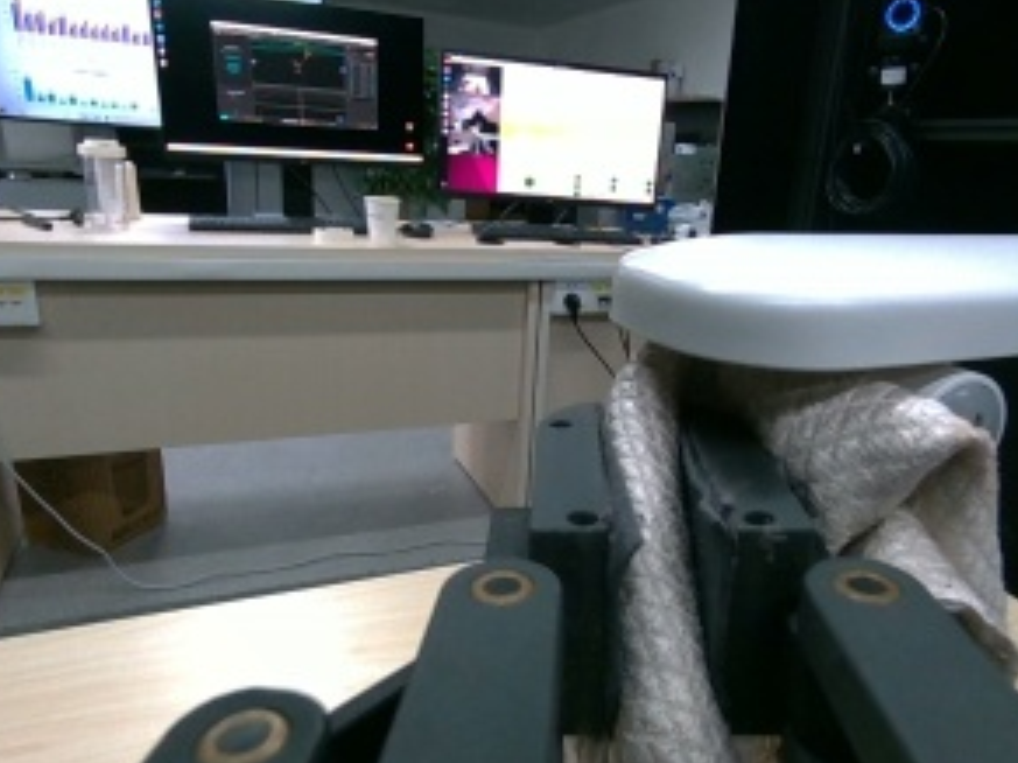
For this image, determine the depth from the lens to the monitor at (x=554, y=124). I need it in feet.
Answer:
The camera is 6.7 ft from the monitor at (x=554, y=124).
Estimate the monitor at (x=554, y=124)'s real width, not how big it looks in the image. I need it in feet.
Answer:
I'd say 1.1 ft.
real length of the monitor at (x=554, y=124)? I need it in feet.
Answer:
It comes to about 1.9 ft.
